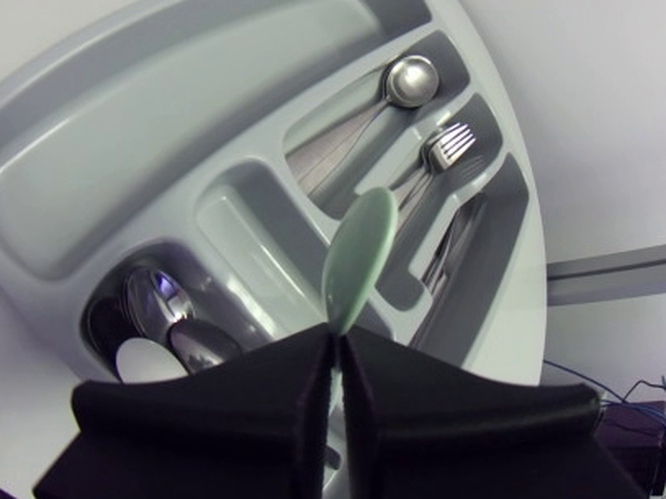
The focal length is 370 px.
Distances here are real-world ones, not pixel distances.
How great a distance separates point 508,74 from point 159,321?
63.8 centimetres

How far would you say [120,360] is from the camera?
125 mm

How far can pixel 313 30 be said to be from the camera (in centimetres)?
25.1

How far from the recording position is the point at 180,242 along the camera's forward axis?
13.6 cm

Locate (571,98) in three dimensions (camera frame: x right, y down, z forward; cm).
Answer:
(40.6, -25.3, 50.0)

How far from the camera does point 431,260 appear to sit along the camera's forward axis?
0.288m

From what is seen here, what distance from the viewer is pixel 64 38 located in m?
0.137

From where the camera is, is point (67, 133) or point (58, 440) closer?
point (58, 440)

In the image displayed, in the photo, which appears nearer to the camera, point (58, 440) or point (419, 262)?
point (58, 440)

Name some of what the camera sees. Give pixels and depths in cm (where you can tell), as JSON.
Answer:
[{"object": "fork", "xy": [450, 144], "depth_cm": 31.5}, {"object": "pale green utensil", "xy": [360, 252]}, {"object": "spoon", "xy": [409, 79], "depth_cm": 28.7}]

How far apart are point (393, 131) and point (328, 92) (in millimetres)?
108

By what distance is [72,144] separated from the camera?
141 mm

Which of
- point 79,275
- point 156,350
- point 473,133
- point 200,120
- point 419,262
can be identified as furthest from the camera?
point 473,133

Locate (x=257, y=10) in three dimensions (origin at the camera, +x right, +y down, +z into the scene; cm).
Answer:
(-5.1, -15.9, 20.8)

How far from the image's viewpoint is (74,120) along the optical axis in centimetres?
14.1

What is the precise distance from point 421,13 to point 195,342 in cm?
30.3

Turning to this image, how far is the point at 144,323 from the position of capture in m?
0.140

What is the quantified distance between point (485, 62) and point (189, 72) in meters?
0.459
